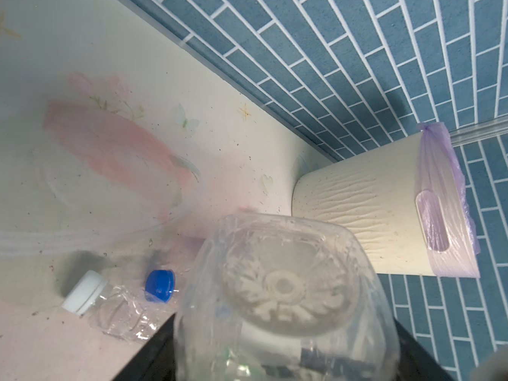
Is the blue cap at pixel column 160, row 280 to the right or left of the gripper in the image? Left
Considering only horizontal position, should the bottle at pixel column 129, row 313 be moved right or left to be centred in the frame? Right
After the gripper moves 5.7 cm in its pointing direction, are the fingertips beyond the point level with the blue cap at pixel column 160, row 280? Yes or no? No
